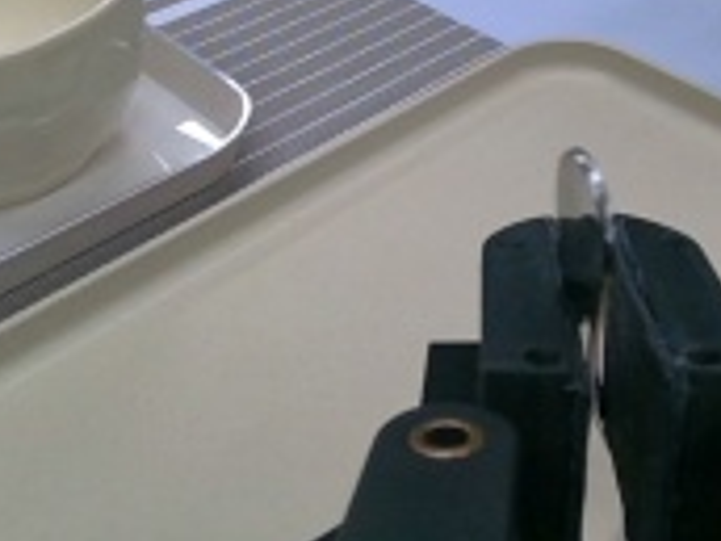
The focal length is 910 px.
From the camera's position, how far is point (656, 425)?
2.92 inches

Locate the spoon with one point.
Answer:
(576, 186)

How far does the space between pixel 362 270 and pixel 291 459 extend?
0.07 meters

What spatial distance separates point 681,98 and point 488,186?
8.8 centimetres

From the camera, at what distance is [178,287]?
27.8 centimetres

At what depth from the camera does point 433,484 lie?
0.06 m

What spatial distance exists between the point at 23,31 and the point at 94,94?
0.07 metres

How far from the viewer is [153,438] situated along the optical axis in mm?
241

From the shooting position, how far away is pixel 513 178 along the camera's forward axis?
308 mm

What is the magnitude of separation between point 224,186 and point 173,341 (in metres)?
0.07

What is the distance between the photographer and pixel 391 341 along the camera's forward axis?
0.26m

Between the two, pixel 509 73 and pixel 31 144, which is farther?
pixel 509 73

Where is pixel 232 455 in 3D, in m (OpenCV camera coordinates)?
(-0.031, 0.046, 0.235)

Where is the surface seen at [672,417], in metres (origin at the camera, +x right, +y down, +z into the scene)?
(0.025, 0.012, 0.071)

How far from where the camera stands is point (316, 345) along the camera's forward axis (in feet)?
0.85

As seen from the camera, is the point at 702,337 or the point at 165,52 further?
the point at 165,52

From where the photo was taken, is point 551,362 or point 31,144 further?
point 31,144

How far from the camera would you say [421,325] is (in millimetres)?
262
